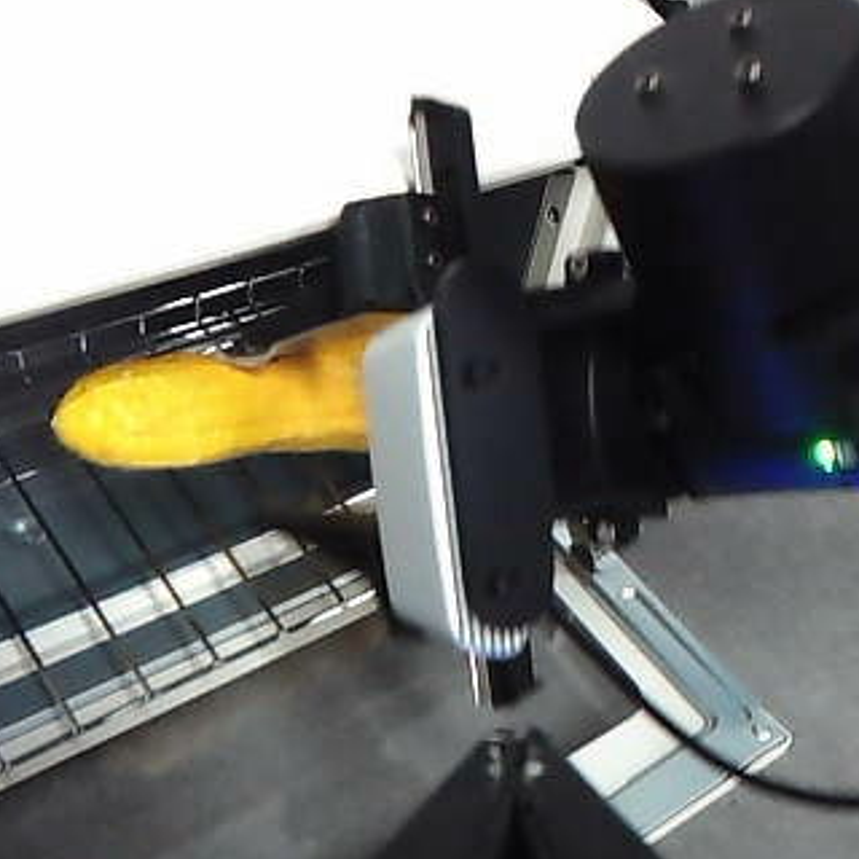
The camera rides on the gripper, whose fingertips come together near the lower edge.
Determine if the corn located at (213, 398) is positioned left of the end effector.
yes
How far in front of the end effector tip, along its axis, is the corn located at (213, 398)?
20.9 centimetres
